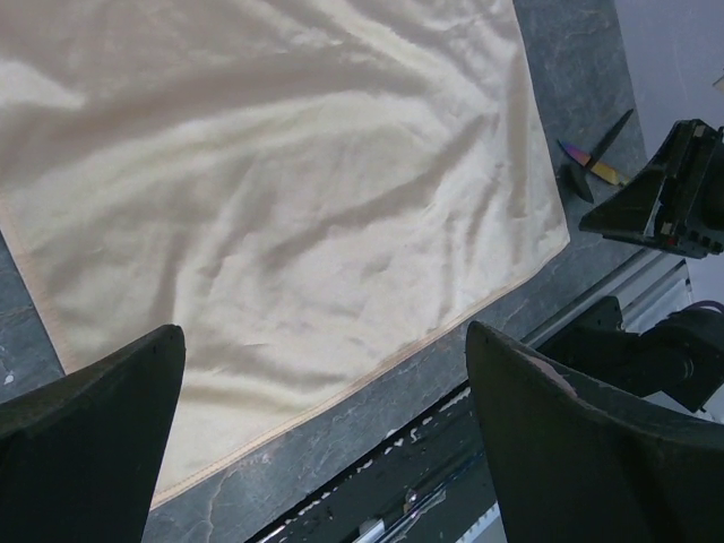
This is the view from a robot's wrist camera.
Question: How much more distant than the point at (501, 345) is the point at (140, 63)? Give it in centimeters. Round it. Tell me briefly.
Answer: Just about 16 centimetres.

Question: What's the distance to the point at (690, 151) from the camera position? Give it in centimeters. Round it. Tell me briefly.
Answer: Close to 41 centimetres.

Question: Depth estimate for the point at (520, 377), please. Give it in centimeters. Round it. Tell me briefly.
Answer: Somewhere near 11 centimetres.

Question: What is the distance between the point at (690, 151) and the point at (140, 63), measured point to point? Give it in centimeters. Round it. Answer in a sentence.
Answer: That's roughly 42 centimetres.

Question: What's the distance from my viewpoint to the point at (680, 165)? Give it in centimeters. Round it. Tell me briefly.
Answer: Estimated at 41 centimetres.

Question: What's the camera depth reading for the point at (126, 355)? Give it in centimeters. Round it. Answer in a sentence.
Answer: Its depth is about 11 centimetres.

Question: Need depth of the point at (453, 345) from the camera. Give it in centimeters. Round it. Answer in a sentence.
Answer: It's 44 centimetres away.

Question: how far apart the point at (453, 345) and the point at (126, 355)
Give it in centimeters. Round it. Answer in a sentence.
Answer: The distance is about 35 centimetres.

